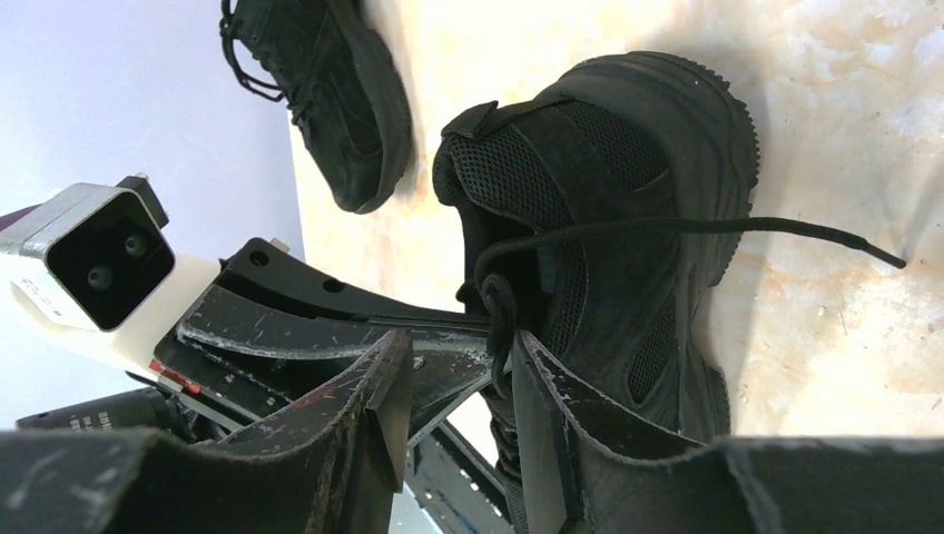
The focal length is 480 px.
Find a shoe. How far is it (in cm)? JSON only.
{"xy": [323, 55], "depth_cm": 37.0}
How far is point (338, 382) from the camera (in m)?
0.10
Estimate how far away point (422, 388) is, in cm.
19.2
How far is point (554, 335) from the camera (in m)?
0.17
